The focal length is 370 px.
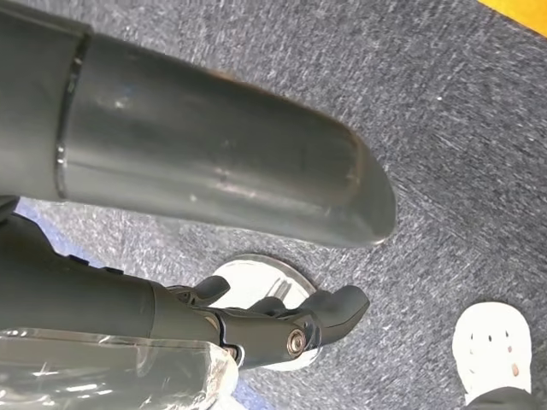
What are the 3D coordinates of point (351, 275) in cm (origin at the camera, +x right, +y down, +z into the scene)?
(16.3, 14.7, 76.8)

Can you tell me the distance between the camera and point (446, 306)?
0.699m

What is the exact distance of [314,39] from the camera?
2.032ft

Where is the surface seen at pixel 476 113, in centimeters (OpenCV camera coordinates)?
(30.7, -13.9, 56.1)

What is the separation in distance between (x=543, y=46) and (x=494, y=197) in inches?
8.75

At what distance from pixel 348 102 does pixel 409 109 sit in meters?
0.102

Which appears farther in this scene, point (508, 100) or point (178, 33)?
point (178, 33)

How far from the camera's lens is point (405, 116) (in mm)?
607

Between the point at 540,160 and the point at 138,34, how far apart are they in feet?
2.516

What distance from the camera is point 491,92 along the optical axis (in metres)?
0.543

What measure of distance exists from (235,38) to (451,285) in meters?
0.605

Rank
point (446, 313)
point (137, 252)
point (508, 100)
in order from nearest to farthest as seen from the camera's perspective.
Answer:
point (508, 100), point (446, 313), point (137, 252)

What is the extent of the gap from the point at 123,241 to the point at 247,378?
529 millimetres

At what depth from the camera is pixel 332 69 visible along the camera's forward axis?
626mm

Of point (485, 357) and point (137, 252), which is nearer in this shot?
point (485, 357)

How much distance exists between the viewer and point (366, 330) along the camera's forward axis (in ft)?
2.633

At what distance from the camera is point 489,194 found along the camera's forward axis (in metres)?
0.594

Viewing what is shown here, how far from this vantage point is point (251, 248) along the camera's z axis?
0.853 m

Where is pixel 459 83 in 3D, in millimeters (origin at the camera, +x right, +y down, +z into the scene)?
(278, -183, 556)

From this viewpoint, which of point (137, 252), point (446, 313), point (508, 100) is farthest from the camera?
point (137, 252)

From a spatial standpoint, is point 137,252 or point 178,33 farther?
point 137,252

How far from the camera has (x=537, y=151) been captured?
545 mm

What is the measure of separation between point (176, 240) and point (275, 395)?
51.5 cm
